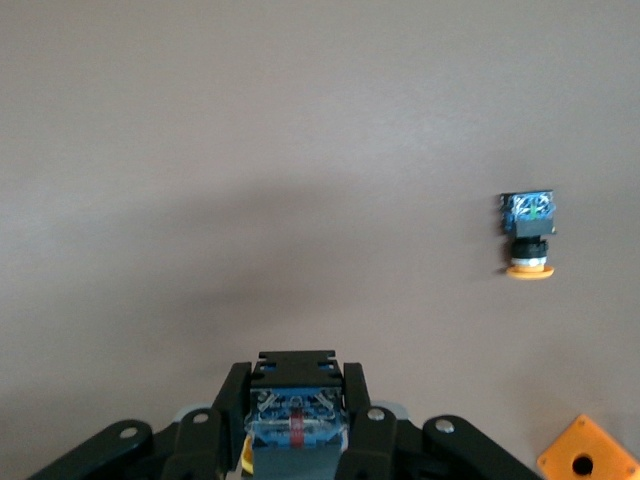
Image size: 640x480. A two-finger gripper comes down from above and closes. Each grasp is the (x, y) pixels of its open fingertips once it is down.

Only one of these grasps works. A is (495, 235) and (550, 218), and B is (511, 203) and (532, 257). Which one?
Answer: A

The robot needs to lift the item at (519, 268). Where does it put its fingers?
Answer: [[484, 230], [559, 229]]

